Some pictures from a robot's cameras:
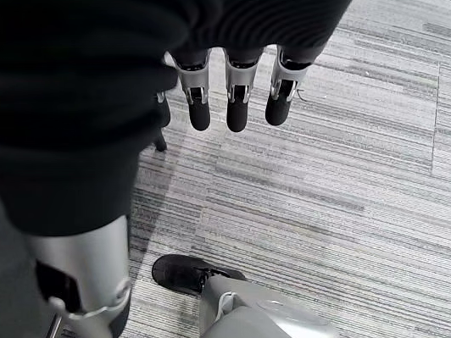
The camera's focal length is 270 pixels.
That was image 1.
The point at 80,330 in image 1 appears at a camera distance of 9 centimetres.
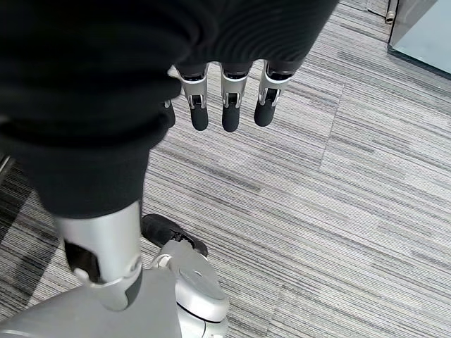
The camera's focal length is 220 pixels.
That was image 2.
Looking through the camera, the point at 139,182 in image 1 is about 55 centimetres away.
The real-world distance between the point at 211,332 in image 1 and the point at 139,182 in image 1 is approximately 42 centimetres.
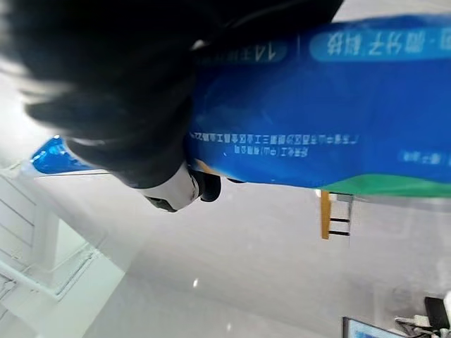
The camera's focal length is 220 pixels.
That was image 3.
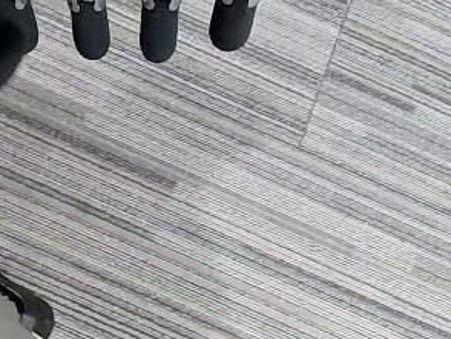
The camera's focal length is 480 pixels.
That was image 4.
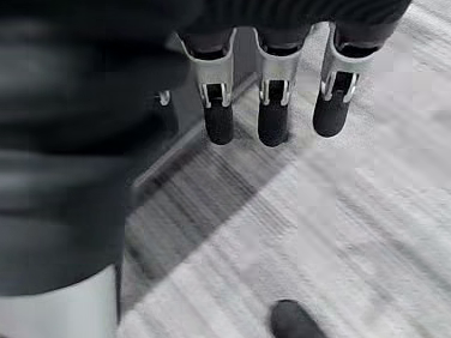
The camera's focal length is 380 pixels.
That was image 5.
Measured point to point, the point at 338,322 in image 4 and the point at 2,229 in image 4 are 40 centimetres apart.
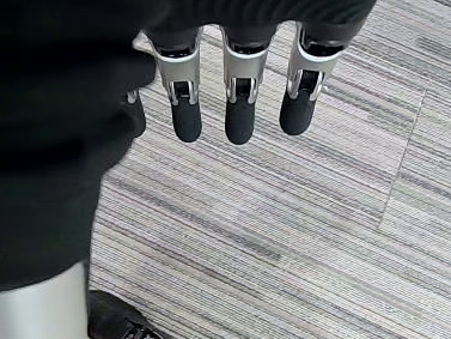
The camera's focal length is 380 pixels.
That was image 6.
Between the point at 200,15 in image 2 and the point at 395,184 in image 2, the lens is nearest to the point at 200,15 in image 2.
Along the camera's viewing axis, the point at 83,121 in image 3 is 6 centimetres out.
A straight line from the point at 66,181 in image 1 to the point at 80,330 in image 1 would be 7 centimetres long.
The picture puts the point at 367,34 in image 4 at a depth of 69 centimetres.
